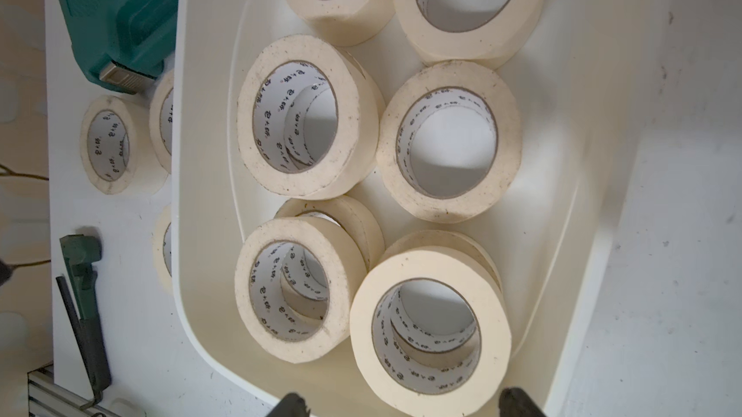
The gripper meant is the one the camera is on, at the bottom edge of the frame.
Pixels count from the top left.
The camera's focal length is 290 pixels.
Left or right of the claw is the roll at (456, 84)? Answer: Looks like right.
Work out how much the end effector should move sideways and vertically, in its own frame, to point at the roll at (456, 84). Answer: Go 0.045 meters to the right and 0.092 meters up.
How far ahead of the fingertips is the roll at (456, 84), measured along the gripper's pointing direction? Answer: Approximately 0.191 meters.
